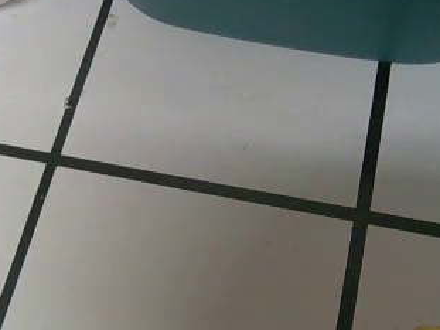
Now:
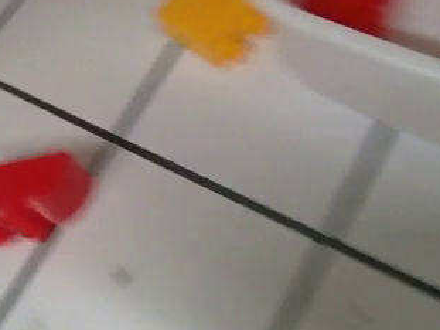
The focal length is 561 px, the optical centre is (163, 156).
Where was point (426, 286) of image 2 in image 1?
out of view
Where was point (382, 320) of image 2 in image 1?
out of view
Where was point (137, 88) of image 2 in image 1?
out of view
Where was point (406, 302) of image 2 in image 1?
out of view
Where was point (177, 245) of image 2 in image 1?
out of view
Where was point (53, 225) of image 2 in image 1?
out of view
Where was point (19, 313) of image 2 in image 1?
out of view
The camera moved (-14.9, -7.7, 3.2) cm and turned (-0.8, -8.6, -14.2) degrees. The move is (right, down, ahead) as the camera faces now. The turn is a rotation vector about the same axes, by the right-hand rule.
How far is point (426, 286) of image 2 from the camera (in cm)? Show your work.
In image 1: out of view, so can't triangulate
Depth ≈ 18.8 cm
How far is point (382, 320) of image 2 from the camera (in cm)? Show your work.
In image 1: out of view, so can't triangulate
Depth ≈ 18.7 cm
